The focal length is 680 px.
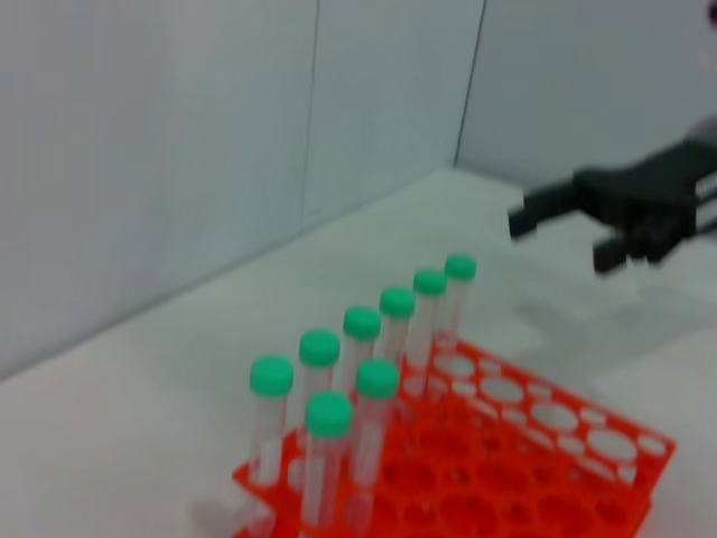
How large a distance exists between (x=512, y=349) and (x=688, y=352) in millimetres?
165

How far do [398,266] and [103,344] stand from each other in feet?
0.99

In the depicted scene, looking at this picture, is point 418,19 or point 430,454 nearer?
point 430,454

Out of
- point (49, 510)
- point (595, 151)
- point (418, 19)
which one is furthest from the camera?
point (595, 151)

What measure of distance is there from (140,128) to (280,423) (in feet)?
0.91

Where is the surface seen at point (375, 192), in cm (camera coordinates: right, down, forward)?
(3.1, -9.9, 84.7)

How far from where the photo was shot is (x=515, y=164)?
98.0 cm

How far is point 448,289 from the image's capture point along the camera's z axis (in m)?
0.45

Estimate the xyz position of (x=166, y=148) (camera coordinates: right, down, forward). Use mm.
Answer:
(-143, -96, 529)

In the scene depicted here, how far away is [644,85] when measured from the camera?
85.6 centimetres

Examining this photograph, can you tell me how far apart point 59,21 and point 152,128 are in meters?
0.11

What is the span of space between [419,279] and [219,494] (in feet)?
0.57

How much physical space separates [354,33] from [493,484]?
477mm

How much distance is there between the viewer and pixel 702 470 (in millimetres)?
468

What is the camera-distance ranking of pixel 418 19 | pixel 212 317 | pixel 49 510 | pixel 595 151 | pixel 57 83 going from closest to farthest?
pixel 49 510, pixel 57 83, pixel 212 317, pixel 418 19, pixel 595 151

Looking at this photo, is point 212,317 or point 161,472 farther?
point 212,317

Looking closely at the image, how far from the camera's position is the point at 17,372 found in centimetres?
48.5

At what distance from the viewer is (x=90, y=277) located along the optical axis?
0.51 m

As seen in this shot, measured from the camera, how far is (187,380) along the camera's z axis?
1.604 feet

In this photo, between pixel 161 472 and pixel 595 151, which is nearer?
pixel 161 472

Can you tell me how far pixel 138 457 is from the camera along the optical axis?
417mm

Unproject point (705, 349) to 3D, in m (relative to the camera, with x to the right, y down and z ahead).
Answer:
(0.317, 0.069, 0.617)

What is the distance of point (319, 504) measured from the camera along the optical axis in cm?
31.8
